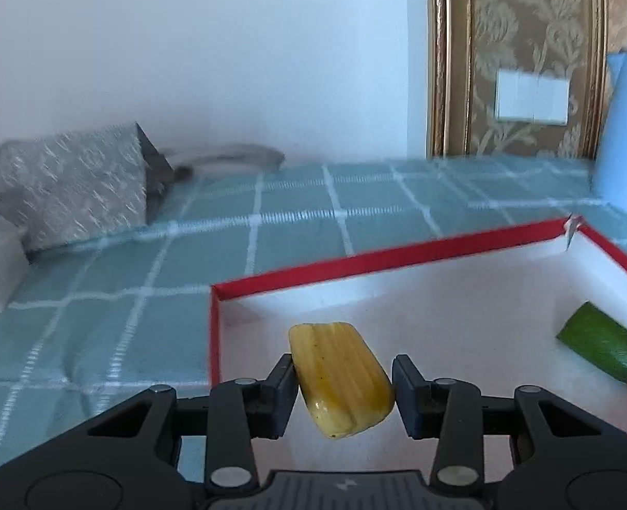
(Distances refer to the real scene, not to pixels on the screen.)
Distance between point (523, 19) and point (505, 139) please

about 23.8 cm

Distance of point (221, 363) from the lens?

about 22.8 cm

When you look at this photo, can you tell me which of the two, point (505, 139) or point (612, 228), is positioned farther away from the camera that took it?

point (505, 139)

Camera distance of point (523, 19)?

about 52.1 cm

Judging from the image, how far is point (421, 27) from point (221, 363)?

about 60.2 cm

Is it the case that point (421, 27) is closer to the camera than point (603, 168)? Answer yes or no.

no

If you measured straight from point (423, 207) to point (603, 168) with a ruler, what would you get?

about 29.4 cm

